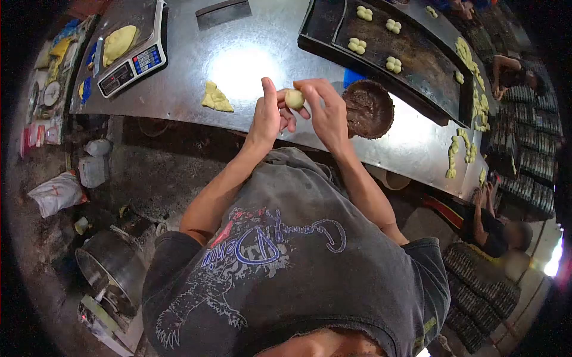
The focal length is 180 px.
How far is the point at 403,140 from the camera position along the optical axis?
2.125ft

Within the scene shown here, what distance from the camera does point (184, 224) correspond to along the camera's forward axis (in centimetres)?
33.1

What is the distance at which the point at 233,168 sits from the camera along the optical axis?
304mm

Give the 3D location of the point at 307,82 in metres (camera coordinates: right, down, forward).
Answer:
(0.033, -0.172, 0.277)

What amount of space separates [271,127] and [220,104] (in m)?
0.34

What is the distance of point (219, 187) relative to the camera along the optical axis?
30.7 centimetres

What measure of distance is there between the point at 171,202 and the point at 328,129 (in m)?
1.50

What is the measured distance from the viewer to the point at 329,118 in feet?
0.94

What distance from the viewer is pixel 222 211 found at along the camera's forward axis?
313mm

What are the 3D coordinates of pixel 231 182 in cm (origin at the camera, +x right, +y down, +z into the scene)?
(-9.7, 0.0, 30.4)

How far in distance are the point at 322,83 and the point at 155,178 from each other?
154.4cm

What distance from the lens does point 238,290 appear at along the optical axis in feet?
0.48

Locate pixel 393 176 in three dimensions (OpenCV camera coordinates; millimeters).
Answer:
(753, -47, 1164)

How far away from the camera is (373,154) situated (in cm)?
65.6

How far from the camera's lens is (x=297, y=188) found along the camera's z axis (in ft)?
1.00

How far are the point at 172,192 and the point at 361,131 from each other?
56.55 inches
